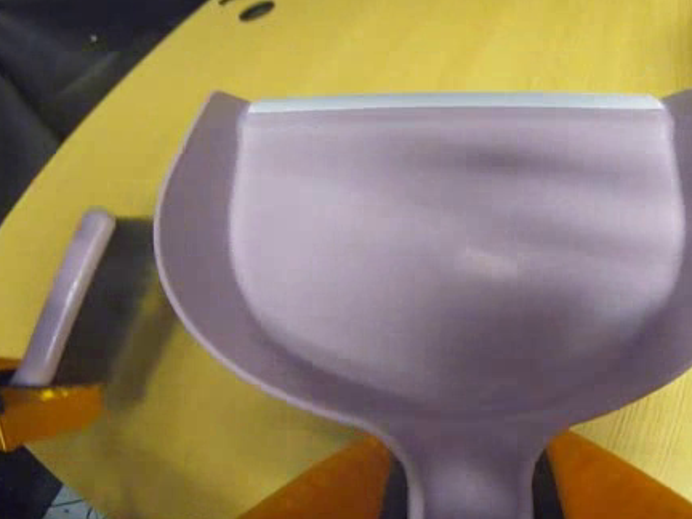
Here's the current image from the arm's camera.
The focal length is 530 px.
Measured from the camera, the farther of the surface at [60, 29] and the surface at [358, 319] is the surface at [60, 29].
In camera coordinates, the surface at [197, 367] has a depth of 32 cm.
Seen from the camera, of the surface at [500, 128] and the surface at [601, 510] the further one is the surface at [500, 128].
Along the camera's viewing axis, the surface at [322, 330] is 18 cm out.
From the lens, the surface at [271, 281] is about 19 cm away.
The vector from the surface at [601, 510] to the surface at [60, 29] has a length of 95 cm.
